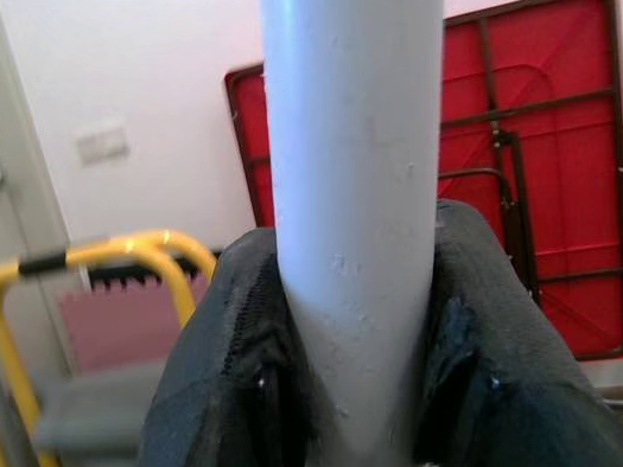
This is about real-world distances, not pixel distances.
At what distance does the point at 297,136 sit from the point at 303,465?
1.87 inches

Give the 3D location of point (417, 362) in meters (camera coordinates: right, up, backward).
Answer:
(0.015, -0.018, -0.068)

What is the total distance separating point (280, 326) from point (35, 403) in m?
1.227

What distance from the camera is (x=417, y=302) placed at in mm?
66

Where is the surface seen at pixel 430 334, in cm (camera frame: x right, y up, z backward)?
(1.6, -1.4, -6.7)

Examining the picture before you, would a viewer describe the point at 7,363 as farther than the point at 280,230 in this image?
Yes

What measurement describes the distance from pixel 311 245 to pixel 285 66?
0.88 inches

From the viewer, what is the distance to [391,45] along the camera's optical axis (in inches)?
2.17

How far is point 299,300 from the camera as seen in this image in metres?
0.064

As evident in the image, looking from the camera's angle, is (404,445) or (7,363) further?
(7,363)

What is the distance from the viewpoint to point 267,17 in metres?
0.062

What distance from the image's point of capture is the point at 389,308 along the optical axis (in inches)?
2.53

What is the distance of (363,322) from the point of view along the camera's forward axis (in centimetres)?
6.5

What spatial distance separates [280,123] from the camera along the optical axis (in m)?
0.060

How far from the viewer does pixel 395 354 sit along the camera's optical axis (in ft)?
0.221

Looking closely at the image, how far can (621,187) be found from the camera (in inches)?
42.09

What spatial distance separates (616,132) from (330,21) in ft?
3.938

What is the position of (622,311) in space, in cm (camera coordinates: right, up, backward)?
(70.7, -17.6, -112.9)

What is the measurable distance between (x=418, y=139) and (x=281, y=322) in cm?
2.9

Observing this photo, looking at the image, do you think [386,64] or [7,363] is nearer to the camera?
[386,64]

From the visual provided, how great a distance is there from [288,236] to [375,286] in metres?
0.013
